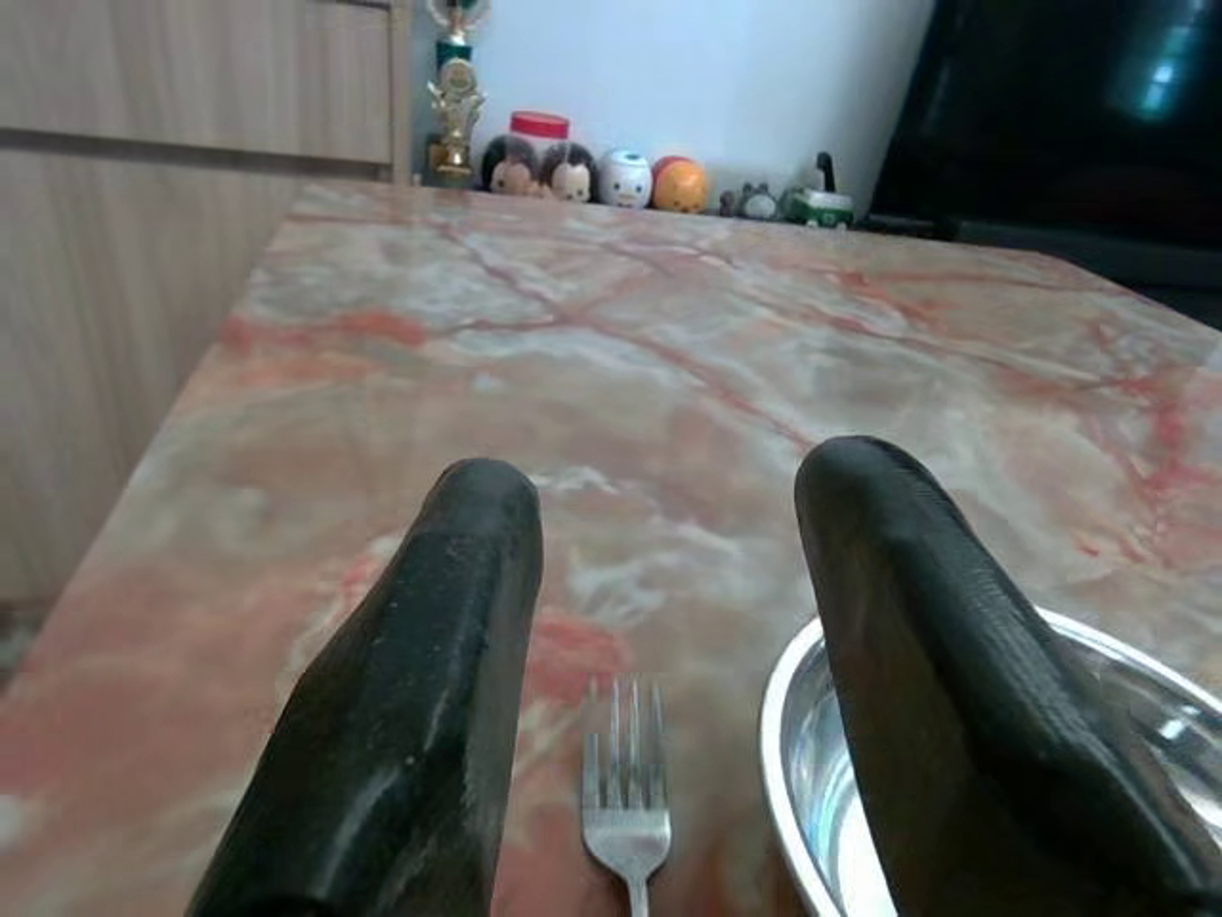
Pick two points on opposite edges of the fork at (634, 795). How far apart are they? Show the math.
Actual span ≈ 2.4 cm
Edge pixels: (581, 795), (669, 795)
Span in the image = 669 − 581 = 88 px
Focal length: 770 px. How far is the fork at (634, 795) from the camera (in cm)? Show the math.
Depth = focal length × actual span / span in the image = 770 × 2.4 / 88 = 21.0 cm
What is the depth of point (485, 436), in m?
0.35
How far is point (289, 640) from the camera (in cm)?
23.5
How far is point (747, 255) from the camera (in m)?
0.69
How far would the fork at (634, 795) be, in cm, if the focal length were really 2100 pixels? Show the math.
Depth = focal length × actual span / span in the image = 2100 × 2.4 / 88 = 57.3 cm
